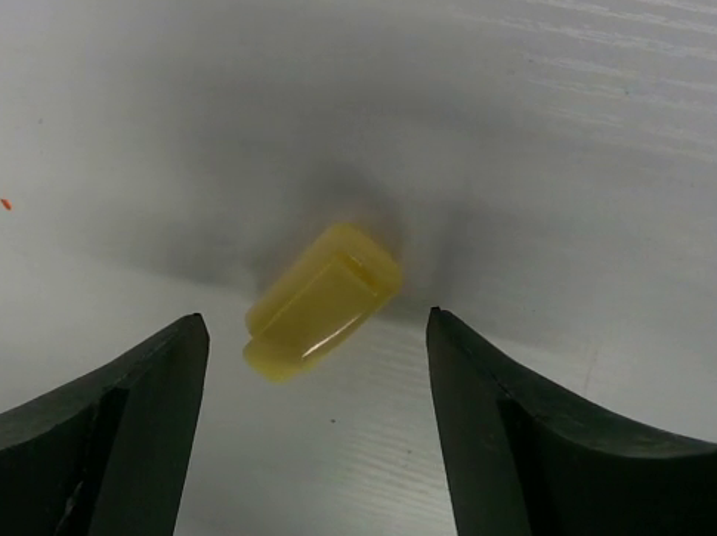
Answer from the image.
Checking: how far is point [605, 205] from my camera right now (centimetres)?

13.9 centimetres

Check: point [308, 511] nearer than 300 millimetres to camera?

Yep

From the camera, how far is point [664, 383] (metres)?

0.158 metres

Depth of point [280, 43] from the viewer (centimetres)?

13.5 centimetres

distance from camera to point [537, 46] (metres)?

0.125 metres

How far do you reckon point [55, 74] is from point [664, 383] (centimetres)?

18.0 centimetres

